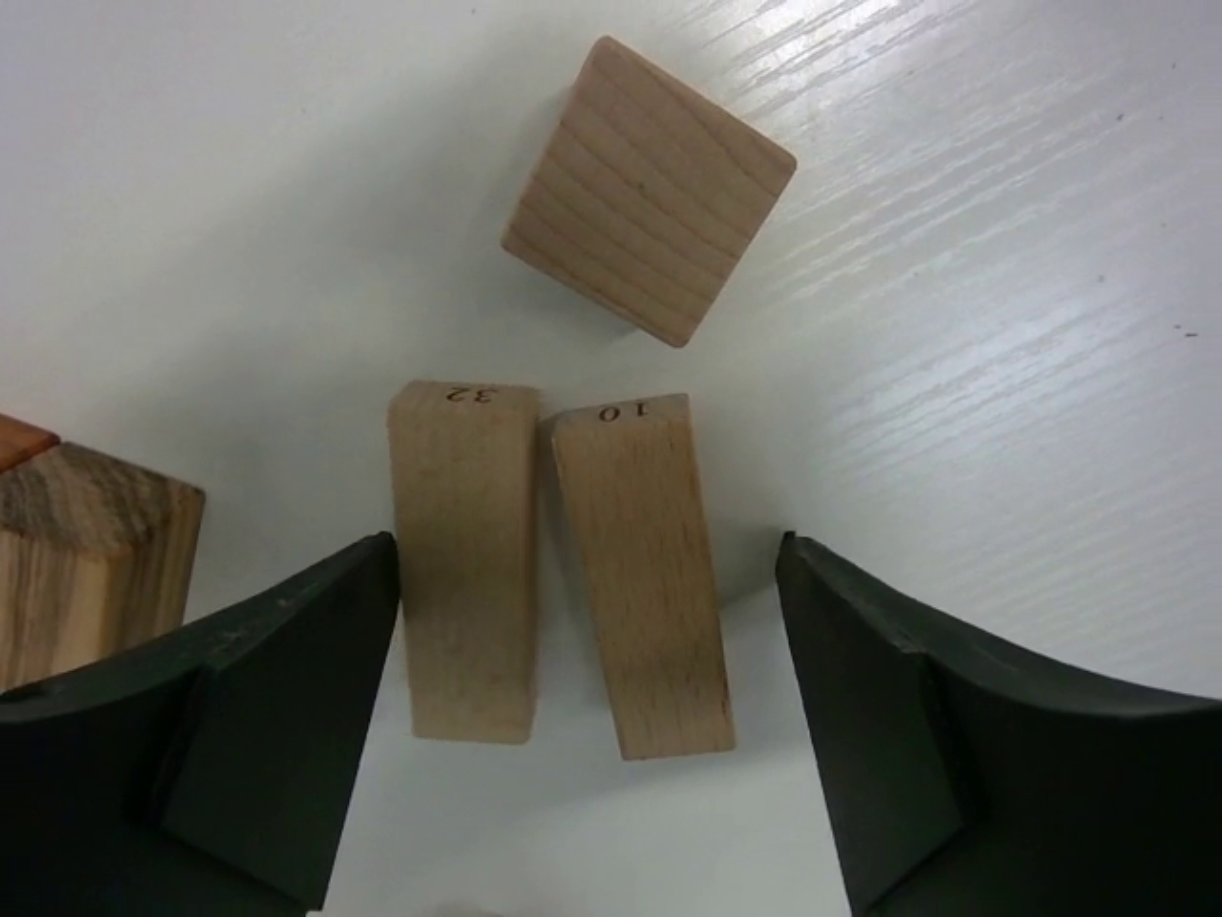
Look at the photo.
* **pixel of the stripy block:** (x=86, y=564)
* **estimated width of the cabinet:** Not in frame.
